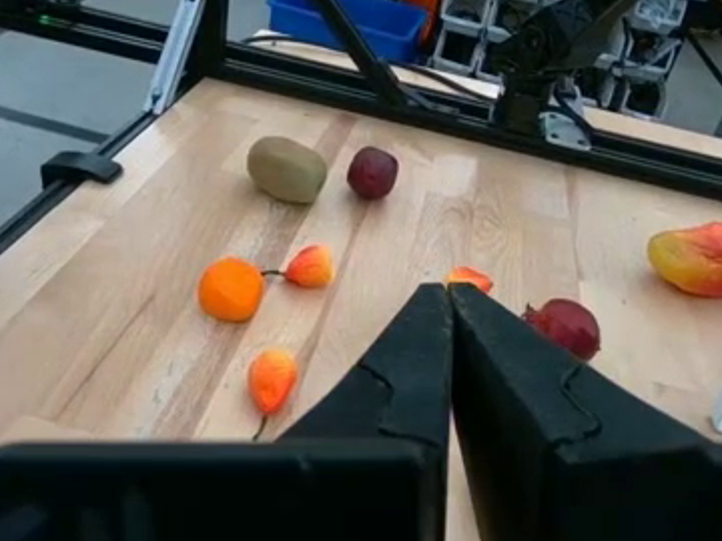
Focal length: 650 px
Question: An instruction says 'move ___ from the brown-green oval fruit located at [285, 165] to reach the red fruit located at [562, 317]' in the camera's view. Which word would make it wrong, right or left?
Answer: left

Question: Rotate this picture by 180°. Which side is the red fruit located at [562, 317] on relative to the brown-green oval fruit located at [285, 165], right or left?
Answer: left

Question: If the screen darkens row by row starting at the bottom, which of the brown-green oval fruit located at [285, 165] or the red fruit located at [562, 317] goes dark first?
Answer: the red fruit

